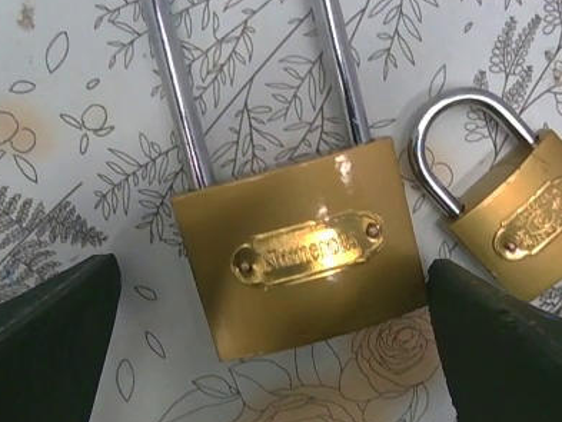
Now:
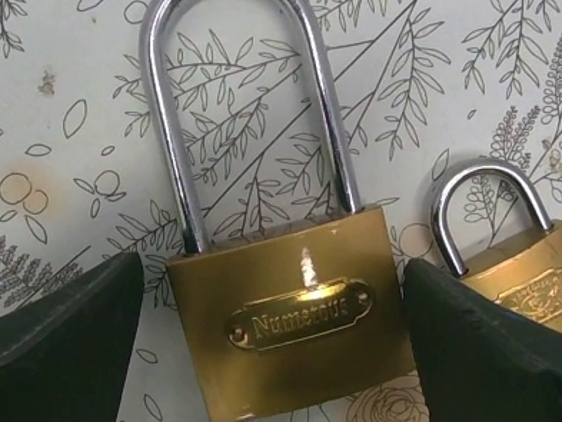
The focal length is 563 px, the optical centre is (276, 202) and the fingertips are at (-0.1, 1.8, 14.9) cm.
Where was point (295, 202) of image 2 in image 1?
[287, 128]
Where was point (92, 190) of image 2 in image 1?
[79, 126]
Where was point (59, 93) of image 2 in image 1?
[39, 26]
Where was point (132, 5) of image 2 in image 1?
out of view
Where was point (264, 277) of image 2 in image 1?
[270, 209]
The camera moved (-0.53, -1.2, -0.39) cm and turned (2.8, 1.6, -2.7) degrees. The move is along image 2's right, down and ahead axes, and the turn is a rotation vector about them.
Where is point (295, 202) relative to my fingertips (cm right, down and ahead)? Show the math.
In image 1: (287, 128)
Lens distortion: small
Corrected for the turn = (287, 128) rotated by (-2.8, -1.6, 2.7) degrees = (274, 156)
Parallax in y = 156 − 202 = -46 px
Pixels from centre = 156 − 202 = -46 px
Depth = (focal length × move down − pixels from centre × move ahead) ÷ parallax = (563 × (-1.2) − (-46) × (-0.39)) ÷ (-46) = (-675.6 − 17.94) ÷ (-46) = -693.54 ÷ (-46) = 15.1 cm
Right of the camera = (x − centre x) × depth ÷ focal length = (295 − 276) × 15.1 ÷ 563 = 0.5 cm
Down from the camera = (y − centre y) × depth ÷ focal length = (202 − 202) × 15.1 ÷ 563 = 0.0 cm
Offset = (right, down, depth) − fingertips = (0.5, 0.0, 15.1) − (-0.1, 1.8, 14.9) = (0.6, -1.8, 0.2) cm
If I closed now, would that point be between the fingertips? maybe
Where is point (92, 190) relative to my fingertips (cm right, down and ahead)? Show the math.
In image 1: (79, 126)
Lens distortion: small
Corrected for the turn = (79, 126) rotated by (-2.8, -1.6, 2.7) degrees = (66, 144)
Parallax in y = 144 − 190 = -46 px
Pixels from centre = 144 − 202 = -58 px
Depth = (focal length × move down − pixels from centre × move ahead) ÷ parallax = (563 × (-1.2) − (-58) × (-0.39)) ÷ (-46) = (-675.6 − 22.62) ÷ (-46) = -698.22 ÷ (-46) = 15.2 cm
Right of the camera = (x − centre x) × depth ÷ focal length = (92 − 276) × 15.2 ÷ 563 = -5.0 cm
Down from the camera = (y − centre y) × depth ÷ focal length = (190 − 202) × 15.2 ÷ 563 = -0.3 cm
Offset = (right, down, depth) − fingertips = (-5.0, -0.3, 15.2) − (-0.1, 1.8, 14.9) = (-4.9, -2.1, 0.3) cm
If I closed now, would that point be between the fingertips? no
